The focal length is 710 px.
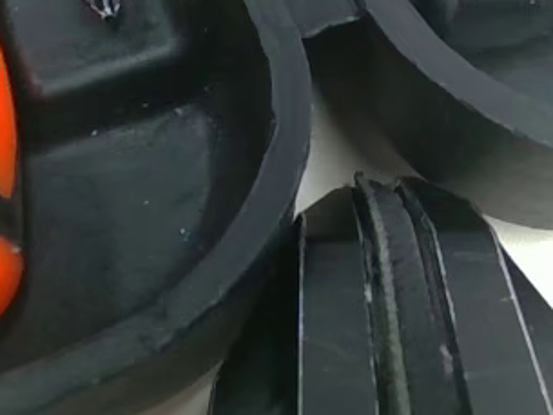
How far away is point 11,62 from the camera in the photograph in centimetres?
9.8

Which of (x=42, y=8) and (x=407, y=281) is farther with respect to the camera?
(x=42, y=8)

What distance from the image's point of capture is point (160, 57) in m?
0.098

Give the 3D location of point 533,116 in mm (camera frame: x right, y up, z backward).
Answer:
(28, 10, -76)

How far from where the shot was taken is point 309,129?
75 millimetres

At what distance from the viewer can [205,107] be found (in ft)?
0.337

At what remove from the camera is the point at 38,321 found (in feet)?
0.302

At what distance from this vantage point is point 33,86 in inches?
3.81

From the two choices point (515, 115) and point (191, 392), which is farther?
point (191, 392)

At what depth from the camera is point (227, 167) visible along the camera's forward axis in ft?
0.322

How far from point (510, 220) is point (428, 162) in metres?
0.016

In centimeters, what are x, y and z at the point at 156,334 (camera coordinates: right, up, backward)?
(-1.0, -1.1, -6.5)

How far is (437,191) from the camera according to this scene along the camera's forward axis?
0.283ft

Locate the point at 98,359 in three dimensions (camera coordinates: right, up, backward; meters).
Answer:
(-0.015, -0.013, -0.065)

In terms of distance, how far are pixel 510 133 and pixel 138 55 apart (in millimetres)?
51

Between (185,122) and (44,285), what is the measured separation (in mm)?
29

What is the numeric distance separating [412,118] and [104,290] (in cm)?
4.5

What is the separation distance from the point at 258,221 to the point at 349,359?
0.016 metres

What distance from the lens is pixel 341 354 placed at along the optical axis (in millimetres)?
64

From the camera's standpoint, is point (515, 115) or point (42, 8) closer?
point (515, 115)
